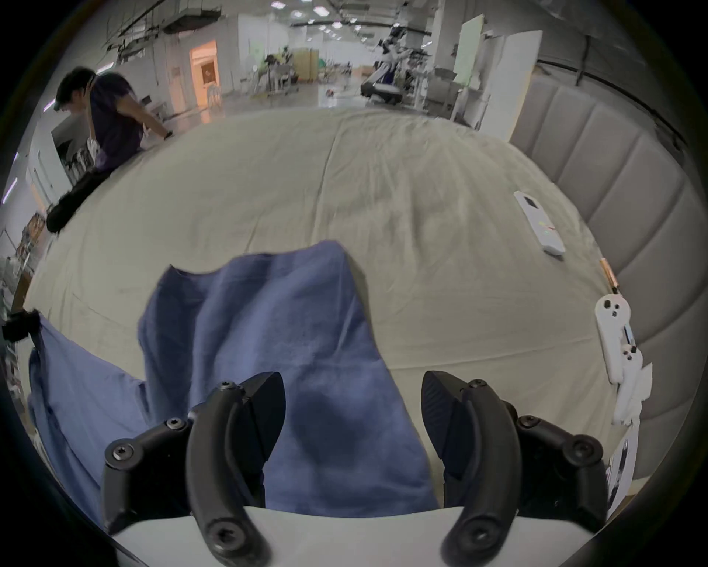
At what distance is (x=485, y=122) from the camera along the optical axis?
6.439ft
